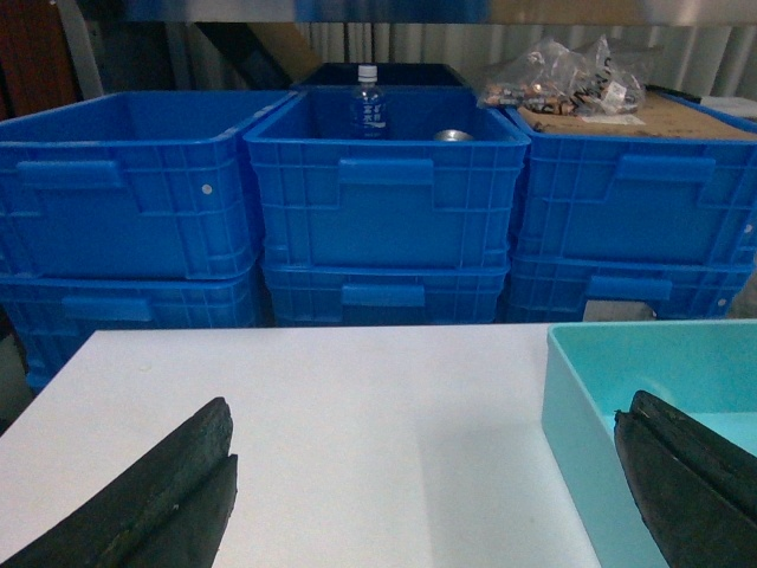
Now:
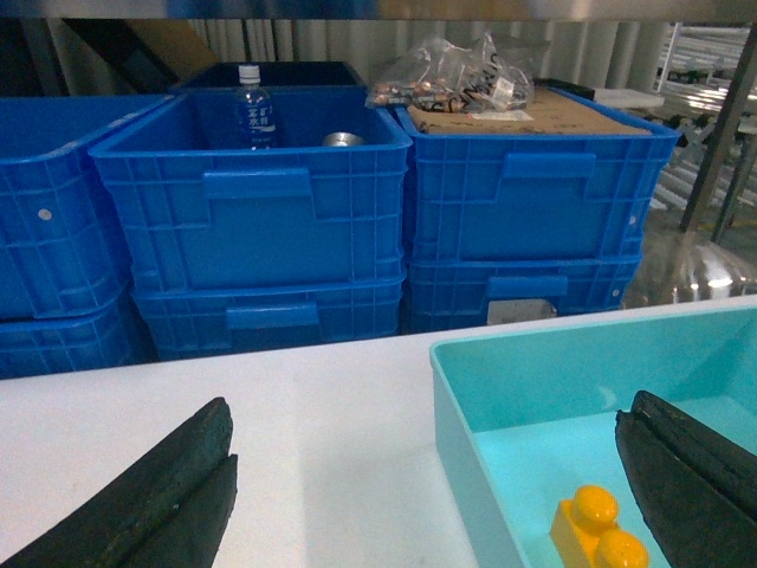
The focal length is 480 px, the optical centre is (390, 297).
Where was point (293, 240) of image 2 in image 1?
[410, 226]
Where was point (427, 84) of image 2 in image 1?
[538, 87]
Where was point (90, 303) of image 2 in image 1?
[231, 269]
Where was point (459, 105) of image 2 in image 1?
[569, 108]
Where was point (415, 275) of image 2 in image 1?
[517, 268]
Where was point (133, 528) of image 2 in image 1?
on the gripper
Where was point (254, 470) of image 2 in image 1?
[374, 427]
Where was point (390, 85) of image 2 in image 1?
[502, 87]
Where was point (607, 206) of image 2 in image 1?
[721, 212]
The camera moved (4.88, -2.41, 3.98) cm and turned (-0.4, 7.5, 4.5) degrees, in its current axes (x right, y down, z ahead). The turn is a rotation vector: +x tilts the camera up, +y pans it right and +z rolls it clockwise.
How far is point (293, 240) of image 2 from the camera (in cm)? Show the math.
In image 1: (410, 226)
Lens distortion: small
Without the rotation = (410, 226) rotated by (0.4, -7.5, -4.5) degrees = (341, 223)
Disparity in x = 341 - 293 = 48 px
Pixels from centre = 341 - 390 = -49 px
Depth = (focal length · move right - pixels from centre · move ahead) / disparity = (480 · 4.88 - (-49) · 3.98) / 48 = (2342.4 - (-195.02)) / 48 = 2537.42 / 48 = 52.9 cm
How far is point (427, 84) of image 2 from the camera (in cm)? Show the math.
In image 1: (538, 87)
Lens distortion: small
Without the rotation = (538, 87) rotated by (0.4, -7.5, -4.5) degrees = (456, 81)
Disparity in x = 456 - 427 = 29 px
Pixels from centre = 456 - 390 = 66 px
Depth = (focal length · move right - pixels from centre · move ahead) / disparity = (480 · 4.88 - 66 · 3.98) / 29 = (2342.4 - 262.68) / 29 = 2079.72 / 29 = 71.7 cm
